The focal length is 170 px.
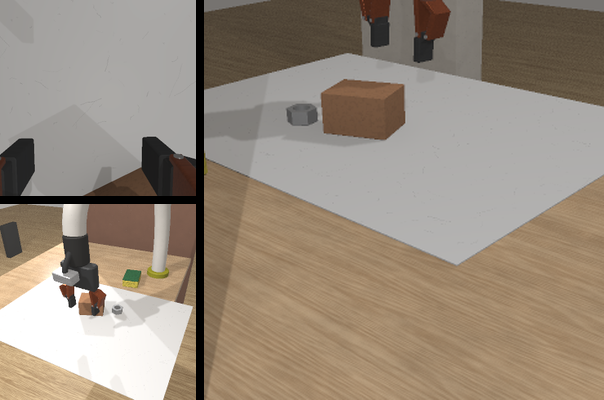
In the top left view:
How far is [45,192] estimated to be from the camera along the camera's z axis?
19.2 centimetres

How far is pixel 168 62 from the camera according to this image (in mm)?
175

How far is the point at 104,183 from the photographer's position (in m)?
0.19

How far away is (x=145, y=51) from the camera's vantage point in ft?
0.57

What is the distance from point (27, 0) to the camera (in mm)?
168

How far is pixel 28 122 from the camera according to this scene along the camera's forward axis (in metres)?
0.18

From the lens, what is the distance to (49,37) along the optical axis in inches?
6.77

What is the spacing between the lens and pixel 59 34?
0.563 feet
